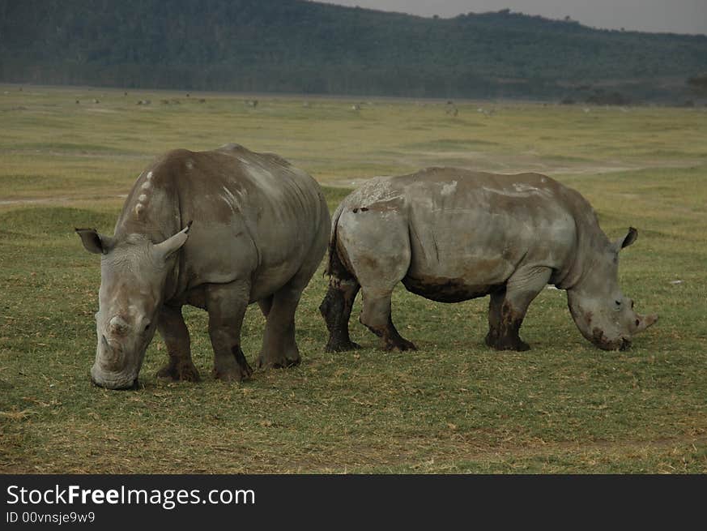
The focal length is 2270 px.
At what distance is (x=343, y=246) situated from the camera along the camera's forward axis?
2215 cm

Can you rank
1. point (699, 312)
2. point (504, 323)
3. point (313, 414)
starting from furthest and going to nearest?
point (699, 312) → point (504, 323) → point (313, 414)

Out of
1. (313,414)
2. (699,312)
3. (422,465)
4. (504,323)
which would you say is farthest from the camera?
(699,312)

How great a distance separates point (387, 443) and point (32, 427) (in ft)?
8.32

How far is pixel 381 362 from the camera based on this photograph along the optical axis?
2115cm

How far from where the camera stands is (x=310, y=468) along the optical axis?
14.8m

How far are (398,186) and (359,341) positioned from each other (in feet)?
6.87

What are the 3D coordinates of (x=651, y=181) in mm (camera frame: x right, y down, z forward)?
(8639, -2418, 65844)

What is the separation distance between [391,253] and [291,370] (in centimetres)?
173

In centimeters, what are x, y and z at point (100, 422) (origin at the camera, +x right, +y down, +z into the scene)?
(-181, 112, 1624)

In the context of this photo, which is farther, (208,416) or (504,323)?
(504,323)

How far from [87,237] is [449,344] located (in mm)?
6980

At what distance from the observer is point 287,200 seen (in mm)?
20206

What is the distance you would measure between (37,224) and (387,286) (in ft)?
62.5

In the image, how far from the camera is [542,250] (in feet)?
73.9

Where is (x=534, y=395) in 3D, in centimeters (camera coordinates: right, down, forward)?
(153, 109, 1919)

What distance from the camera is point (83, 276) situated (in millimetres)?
29613

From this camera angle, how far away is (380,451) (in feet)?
52.3

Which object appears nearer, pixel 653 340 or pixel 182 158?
pixel 182 158

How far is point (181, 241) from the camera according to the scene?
17.5 meters

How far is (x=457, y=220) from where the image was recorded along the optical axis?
22.2 meters

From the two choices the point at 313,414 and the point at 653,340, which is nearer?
the point at 313,414

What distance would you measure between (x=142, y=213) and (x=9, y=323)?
550 centimetres
